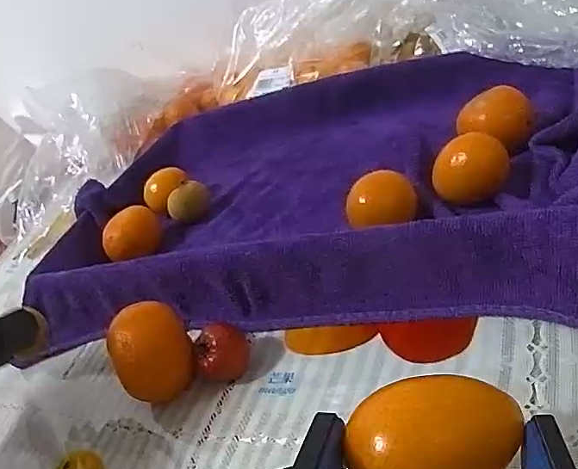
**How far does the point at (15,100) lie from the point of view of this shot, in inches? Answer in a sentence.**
The camera is separated from the point at (15,100) by 31.5 inches.

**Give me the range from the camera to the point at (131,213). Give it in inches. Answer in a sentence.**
The distance from the camera to the point at (131,213) is 13.0 inches.

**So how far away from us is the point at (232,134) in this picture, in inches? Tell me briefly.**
The scene depth at the point at (232,134) is 16.8 inches.

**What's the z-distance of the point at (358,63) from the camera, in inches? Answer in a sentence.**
The point at (358,63) appears at a camera distance of 17.4 inches.

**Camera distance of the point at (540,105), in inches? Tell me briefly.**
The depth of the point at (540,105) is 11.1 inches.

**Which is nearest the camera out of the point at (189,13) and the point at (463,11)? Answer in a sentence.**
The point at (189,13) and the point at (463,11) differ in depth, and the closer of them is the point at (463,11).

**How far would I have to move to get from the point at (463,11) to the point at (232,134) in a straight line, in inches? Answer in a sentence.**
The distance separating the point at (463,11) and the point at (232,134) is roughly 7.9 inches.

